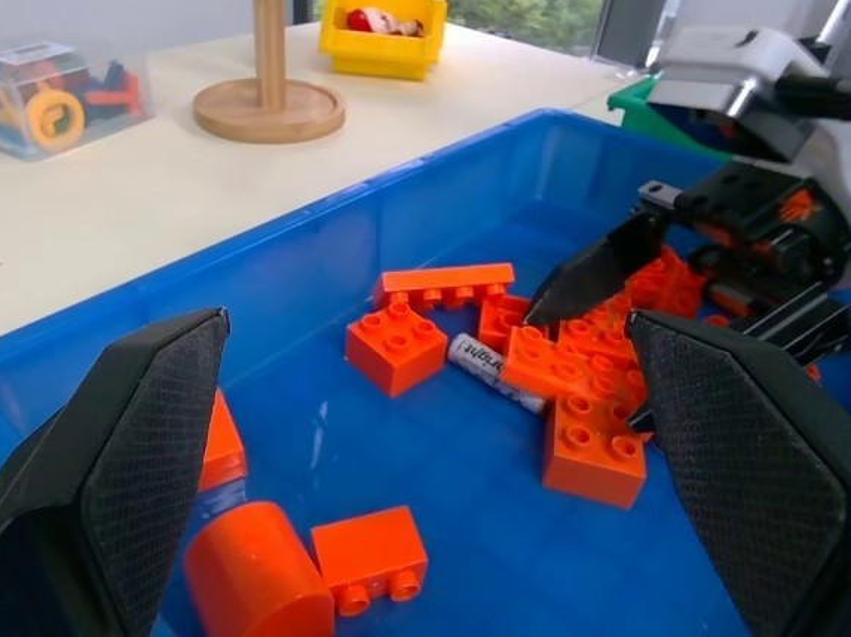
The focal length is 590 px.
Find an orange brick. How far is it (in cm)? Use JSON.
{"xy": [370, 556], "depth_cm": 17.2}
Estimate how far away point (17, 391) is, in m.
0.17
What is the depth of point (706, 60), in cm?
17.8
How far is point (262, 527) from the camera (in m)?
0.17
